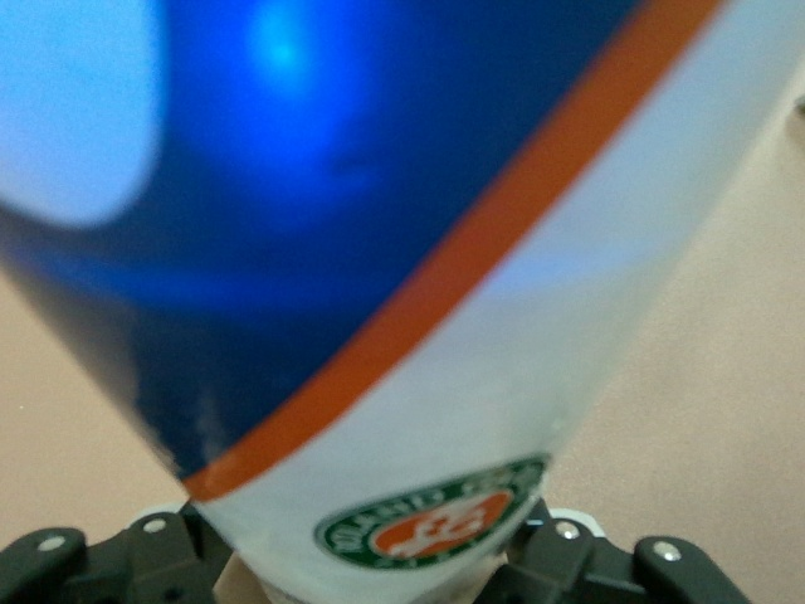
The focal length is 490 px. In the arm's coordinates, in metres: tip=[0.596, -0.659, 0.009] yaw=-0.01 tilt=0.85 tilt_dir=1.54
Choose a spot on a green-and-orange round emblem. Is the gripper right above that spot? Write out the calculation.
Green-and-orange round emblem: pixel (434, 524)
Spot straight below the gripper: (375, 491)
Offset right in the image ≈ 0.016 m
Offset up in the image ≈ -0.027 m
Image right, in the arm's axes = (cos(yaw), sin(yaw)) = (cos(-0.01), sin(-0.01)) = (1.000, -0.010)
Image up, in the arm's axes = (-sin(yaw), cos(yaw)) = (0.010, 1.000)
Move = offset right * image right + offset up * image up = 0.016 * (1.000, -0.010) + (-0.027) * (0.010, 1.000) = (0.016, -0.027) m
Goal = tip + move = (0.596, -0.659) + (0.016, -0.027) = (0.612, -0.686) m
Distance to move = sqrt(0.016^2 + (-0.027)^2) = 0.031 m
Lined up (within 0.02 m)? 0.031 >= 0.02, so no
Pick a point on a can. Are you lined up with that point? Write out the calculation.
Can: pixel (416, 290)
Spot straight below the gripper: (375, 491)
Offset right in the image ≈ 0.013 m
Offset up in the image ≈ 0.024 m
Image right, in the arm's axes = (cos(yaw), sin(yaw)) = (cos(-0.01), sin(-0.01)) = (1.000, -0.010)
Image up, in the arm's axes = (-sin(yaw), cos(yaw)) = (0.010, 1.000)
Move = offset right * image right + offset up * image up = 0.013 * (1.000, -0.010) + 0.024 * (0.010, 1.000) = (0.013, 0.024) m
Goal = tip + move = (0.596, -0.659) + (0.013, 0.024) = (0.609, -0.635) m
Distance to move = sqrt(0.013^2 + 0.024^2) = 0.027 m
Lined up (within 0.02 m)? 0.027 >= 0.02, so no
